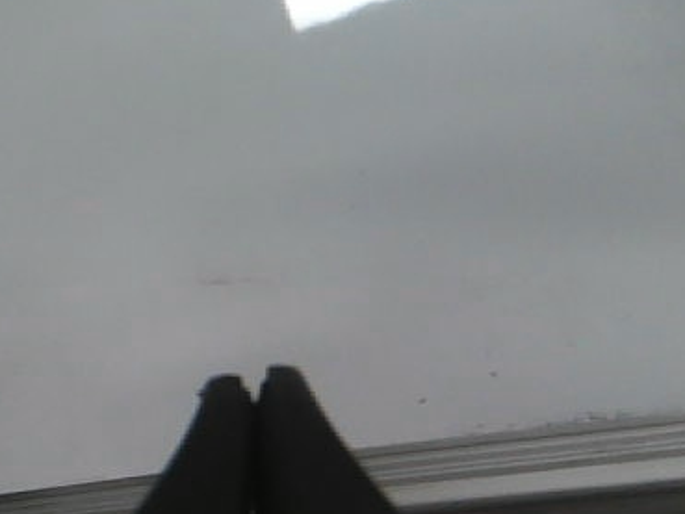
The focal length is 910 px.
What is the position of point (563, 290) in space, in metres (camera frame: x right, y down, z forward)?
(0.063, 0.009, 0.270)

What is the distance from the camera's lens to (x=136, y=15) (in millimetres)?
307

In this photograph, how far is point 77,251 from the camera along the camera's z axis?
306mm

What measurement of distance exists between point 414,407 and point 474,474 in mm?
24

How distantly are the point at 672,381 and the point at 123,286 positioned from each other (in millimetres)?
169

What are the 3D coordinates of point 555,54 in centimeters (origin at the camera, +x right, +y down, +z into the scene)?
(6.3, -6.0, 27.5)

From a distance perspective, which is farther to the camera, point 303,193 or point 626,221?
point 303,193

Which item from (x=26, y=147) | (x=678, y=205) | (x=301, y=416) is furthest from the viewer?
(x=26, y=147)

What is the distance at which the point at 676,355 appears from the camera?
0.262 meters

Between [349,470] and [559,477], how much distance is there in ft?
0.615

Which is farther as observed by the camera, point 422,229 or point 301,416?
point 422,229

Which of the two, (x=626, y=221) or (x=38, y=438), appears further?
(x=38, y=438)

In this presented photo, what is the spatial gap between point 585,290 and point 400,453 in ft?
0.235

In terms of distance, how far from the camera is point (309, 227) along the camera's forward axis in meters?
0.288

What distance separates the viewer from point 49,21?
31.5cm

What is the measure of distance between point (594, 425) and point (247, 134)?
0.446 ft

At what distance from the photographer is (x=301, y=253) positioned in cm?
28.8

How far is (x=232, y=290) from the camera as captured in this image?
29.2 centimetres

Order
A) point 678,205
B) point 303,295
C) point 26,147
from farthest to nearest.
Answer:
point 26,147 → point 303,295 → point 678,205

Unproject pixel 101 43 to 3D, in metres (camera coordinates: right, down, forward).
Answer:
(-0.085, -0.075, 0.310)

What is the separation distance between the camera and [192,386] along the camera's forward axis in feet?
0.960

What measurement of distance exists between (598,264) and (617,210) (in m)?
0.016

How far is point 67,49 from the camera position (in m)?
0.312
